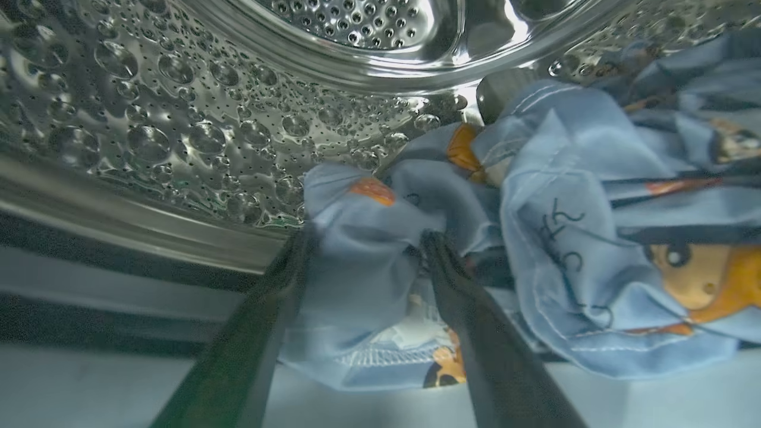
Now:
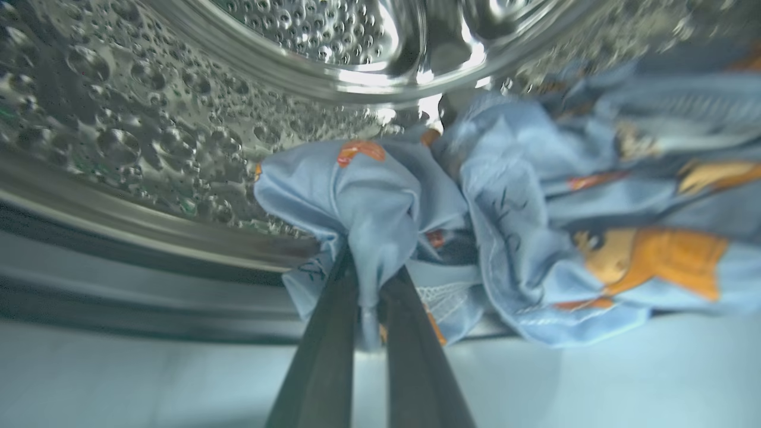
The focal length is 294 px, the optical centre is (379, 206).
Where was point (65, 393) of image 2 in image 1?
[90, 409]
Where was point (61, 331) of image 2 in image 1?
[85, 345]
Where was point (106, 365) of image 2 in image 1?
[131, 378]
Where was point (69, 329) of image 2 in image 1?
[94, 342]
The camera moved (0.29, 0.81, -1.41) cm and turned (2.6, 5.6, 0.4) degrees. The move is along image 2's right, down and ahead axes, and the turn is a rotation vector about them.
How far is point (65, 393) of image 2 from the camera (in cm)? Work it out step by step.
Same point in image 1: (90, 409)
Lens distortion: too large to triangulate
Depth ~ 9.0 cm
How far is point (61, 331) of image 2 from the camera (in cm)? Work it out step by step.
Same point in image 1: (85, 345)
Lens distortion: too large to triangulate
Depth ~ 9.5 cm
